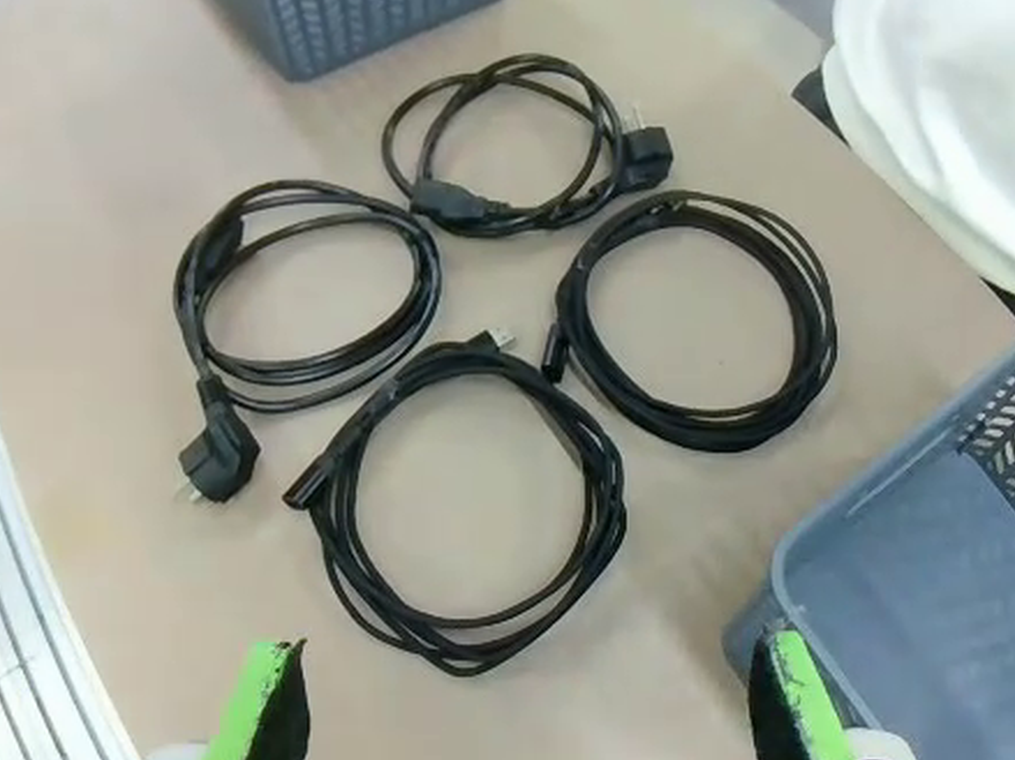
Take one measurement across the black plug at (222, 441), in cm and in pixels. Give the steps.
True span: about 3.4 cm
Edges: (198, 435), (259, 451)
Span in pixels = sqrt((259 - 198)^2 + (451 - 435)^2) = 63 px
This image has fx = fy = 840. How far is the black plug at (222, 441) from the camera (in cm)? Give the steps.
Distance = focal length * true span / span in pixels = 840 * 3.4 / 63 = 45.3 cm
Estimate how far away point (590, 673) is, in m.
0.406
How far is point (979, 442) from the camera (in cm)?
44.5
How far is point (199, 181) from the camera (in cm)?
54.2
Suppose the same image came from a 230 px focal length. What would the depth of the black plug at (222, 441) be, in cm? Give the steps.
Distance = focal length * true span / span in pixels = 230 * 3.4 / 63 = 12.4 cm
